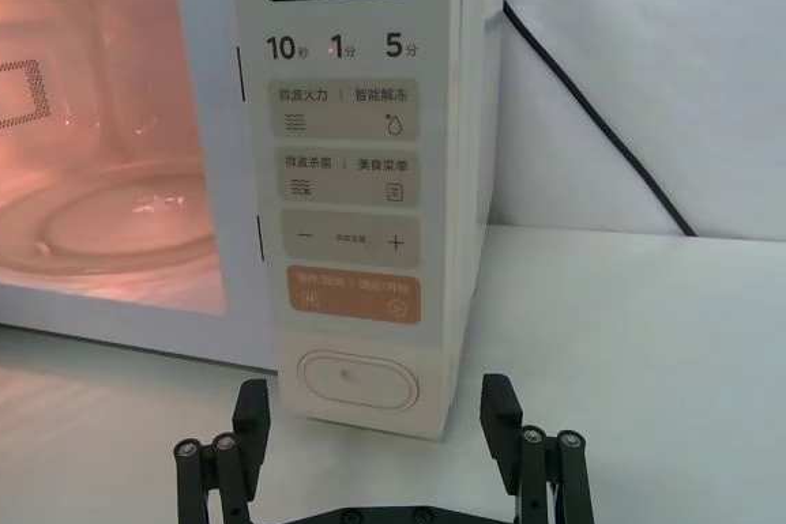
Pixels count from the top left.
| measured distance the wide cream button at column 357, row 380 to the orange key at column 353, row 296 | 1.8 inches |
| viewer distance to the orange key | 9.1 inches |
